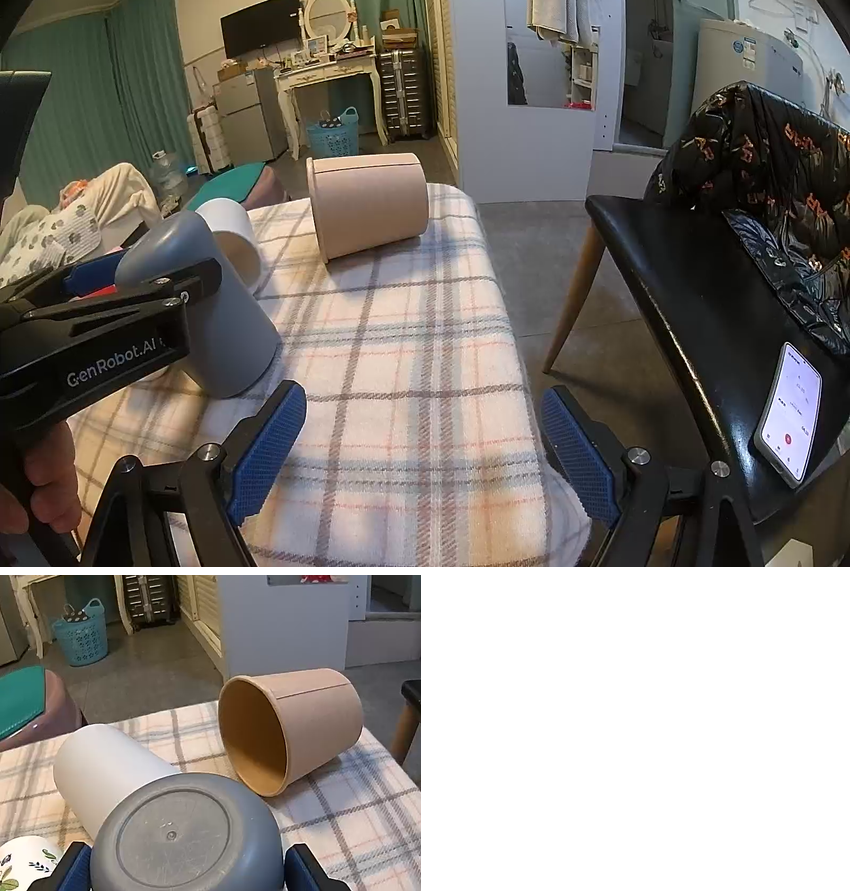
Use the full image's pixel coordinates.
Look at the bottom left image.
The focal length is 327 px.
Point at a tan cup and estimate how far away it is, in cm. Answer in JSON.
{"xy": [285, 734], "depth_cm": 18.9}
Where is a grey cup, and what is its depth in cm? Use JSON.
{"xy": [190, 878], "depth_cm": 9.0}
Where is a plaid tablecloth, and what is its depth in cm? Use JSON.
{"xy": [385, 851], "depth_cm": 18.7}
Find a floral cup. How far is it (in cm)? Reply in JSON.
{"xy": [22, 871], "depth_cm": 15.0}
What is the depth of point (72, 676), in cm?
181.6
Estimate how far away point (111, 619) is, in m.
2.353
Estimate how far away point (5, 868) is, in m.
0.154
